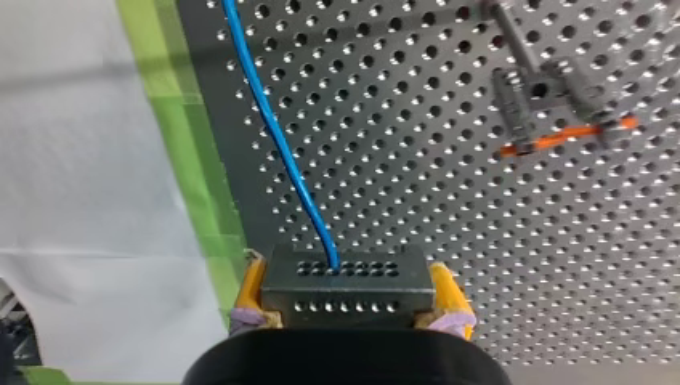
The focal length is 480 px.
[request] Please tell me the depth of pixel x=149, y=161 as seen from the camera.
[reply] ~15.2 inches
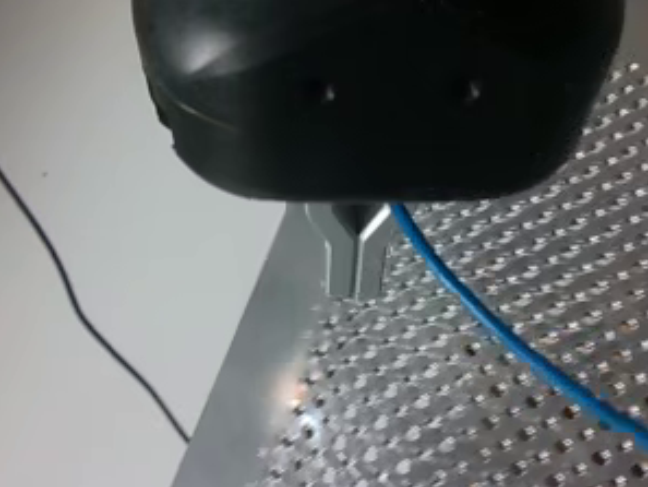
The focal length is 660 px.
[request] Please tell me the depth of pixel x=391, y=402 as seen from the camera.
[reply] ~15.9 inches
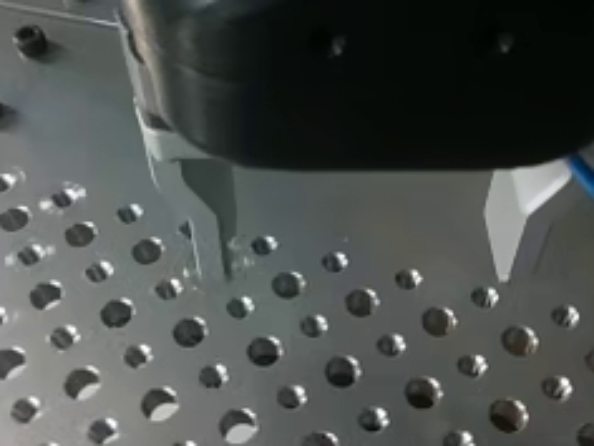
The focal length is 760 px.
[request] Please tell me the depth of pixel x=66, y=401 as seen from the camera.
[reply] ~7.2 inches
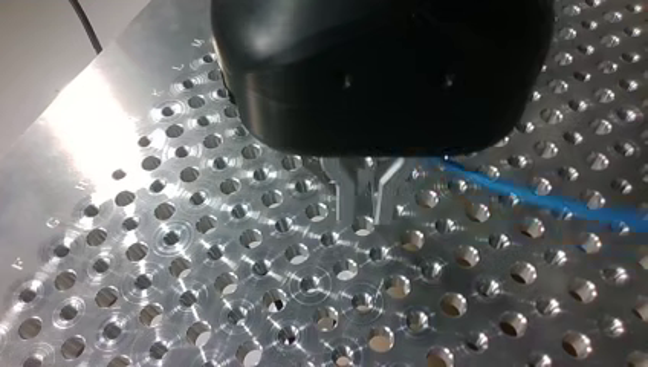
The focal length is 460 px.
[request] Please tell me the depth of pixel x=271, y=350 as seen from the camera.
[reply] ~6.3 inches
